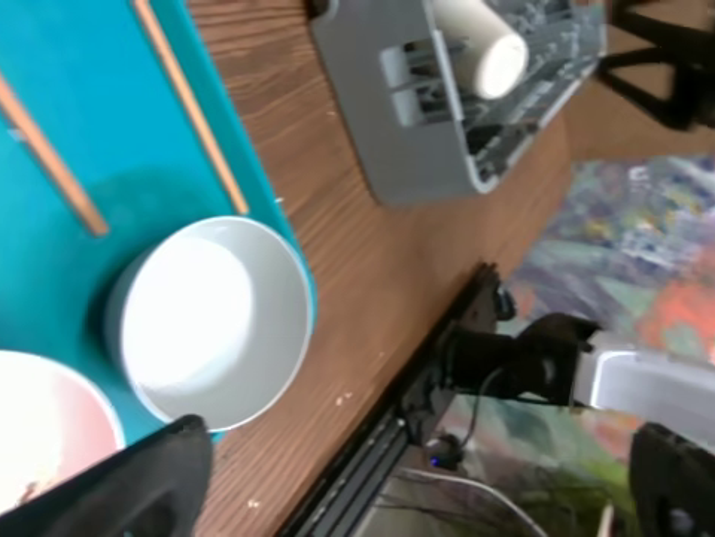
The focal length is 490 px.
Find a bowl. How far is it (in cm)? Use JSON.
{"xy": [207, 330], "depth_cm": 30.9}
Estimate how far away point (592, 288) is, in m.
1.065
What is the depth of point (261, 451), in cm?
35.4
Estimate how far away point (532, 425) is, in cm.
141.3
